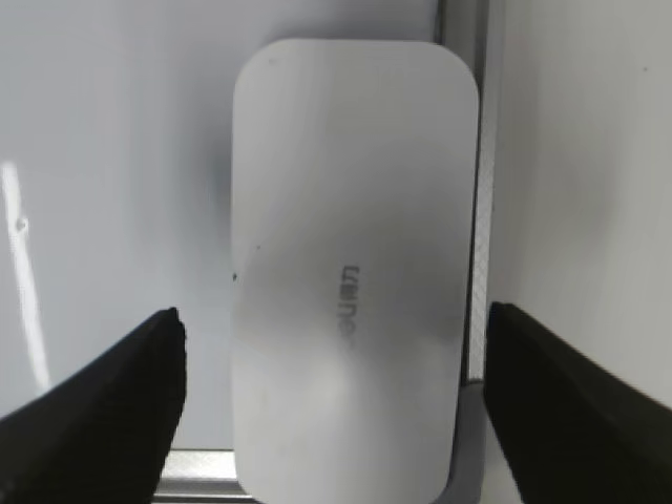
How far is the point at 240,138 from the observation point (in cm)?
13.4

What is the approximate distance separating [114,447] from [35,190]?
110 millimetres

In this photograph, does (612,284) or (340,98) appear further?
(612,284)

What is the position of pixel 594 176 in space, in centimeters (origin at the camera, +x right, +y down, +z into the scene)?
(8.3, -1.8, 16.9)

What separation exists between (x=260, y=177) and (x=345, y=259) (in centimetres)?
3.1

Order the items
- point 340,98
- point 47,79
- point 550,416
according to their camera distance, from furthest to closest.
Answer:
point 47,79
point 340,98
point 550,416

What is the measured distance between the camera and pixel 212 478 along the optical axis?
179 mm

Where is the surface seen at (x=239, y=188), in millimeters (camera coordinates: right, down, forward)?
(-26, -12, 135)

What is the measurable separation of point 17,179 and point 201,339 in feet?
0.251

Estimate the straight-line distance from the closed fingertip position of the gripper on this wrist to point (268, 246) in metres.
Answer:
0.033

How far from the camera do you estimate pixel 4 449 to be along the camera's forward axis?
0.067 metres

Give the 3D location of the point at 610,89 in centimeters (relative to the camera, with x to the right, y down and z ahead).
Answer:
(8.6, -4.5, 16.4)

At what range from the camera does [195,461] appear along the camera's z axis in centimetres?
17.9

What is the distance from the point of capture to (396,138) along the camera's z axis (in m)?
0.134

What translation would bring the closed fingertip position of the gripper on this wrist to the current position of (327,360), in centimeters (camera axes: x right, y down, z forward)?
(-0.2, 1.0, 2.2)

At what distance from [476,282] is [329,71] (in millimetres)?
82

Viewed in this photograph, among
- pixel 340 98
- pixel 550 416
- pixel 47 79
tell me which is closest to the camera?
pixel 550 416

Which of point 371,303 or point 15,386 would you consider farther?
point 15,386

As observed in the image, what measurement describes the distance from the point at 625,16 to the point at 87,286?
19.0cm

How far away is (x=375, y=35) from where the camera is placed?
0.154 m

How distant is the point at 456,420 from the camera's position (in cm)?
16.7

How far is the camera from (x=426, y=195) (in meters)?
0.137

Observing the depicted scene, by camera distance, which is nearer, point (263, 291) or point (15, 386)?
point (263, 291)

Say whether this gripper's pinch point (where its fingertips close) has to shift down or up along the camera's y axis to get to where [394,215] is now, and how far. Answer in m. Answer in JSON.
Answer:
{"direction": "up", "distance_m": 0.030}

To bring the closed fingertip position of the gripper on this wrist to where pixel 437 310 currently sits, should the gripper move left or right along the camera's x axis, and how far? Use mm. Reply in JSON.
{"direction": "right", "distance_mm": 28}

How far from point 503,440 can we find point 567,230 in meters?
0.086

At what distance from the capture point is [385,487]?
0.151 metres
